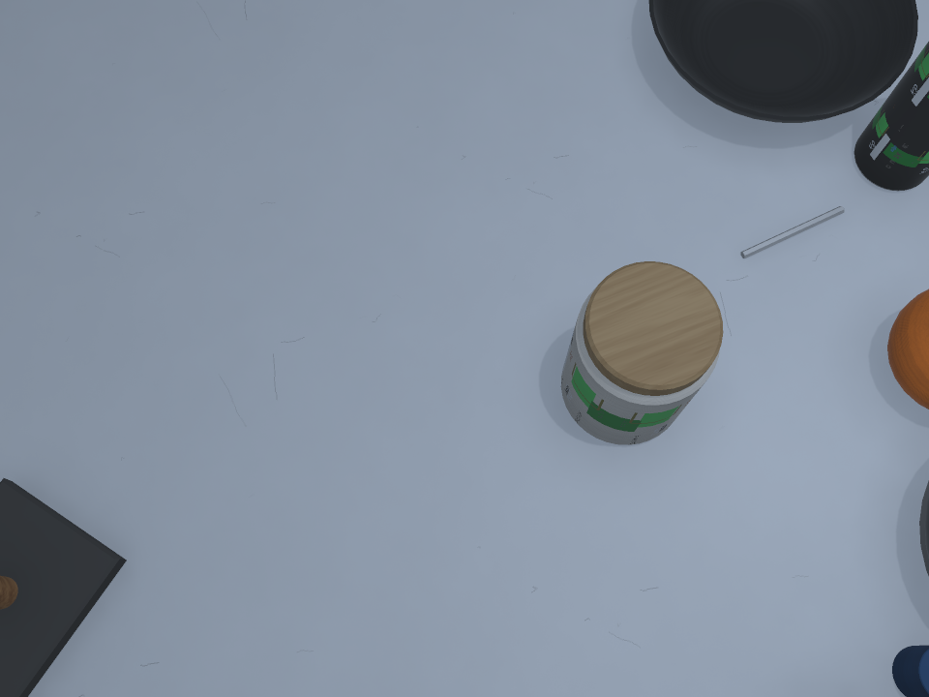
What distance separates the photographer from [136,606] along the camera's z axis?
0.554 meters

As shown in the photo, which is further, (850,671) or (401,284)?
(401,284)

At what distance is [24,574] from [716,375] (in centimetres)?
44.4

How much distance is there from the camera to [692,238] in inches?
24.79

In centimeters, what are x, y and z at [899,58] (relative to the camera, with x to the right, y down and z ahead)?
(29.6, -19.7, 62.6)

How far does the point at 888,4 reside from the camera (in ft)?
2.136

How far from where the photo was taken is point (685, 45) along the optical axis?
668 millimetres

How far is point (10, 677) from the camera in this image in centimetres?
52.8

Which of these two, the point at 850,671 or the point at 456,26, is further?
the point at 456,26

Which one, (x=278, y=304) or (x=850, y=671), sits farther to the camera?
(x=278, y=304)

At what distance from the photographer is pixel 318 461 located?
0.582m

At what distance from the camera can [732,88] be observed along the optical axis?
0.663 meters

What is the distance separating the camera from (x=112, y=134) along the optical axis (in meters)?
0.662

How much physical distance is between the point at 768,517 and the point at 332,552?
27.0cm

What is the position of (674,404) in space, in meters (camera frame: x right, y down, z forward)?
(0.114, 0.030, 0.496)

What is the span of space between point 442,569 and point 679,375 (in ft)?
0.634

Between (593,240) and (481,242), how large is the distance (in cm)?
7.7

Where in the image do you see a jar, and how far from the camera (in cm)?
(640, 351), 47.8 cm
